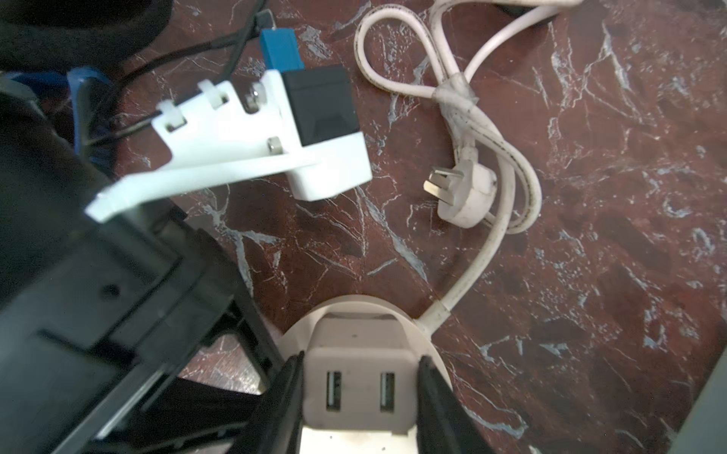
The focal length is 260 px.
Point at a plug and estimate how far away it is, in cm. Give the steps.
Location: (463, 186)
Edge pixels: (430, 175), (491, 206)
Apparent size = √((491 - 430)² + (206 - 175)²) = 68 px
Physical size ≈ 4.2 cm
Depth = focal length × physical size / apparent size = 260 × 4.2 / 68 = 16.1 cm
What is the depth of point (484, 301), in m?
0.165
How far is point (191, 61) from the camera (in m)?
0.197
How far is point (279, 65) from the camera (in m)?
0.096
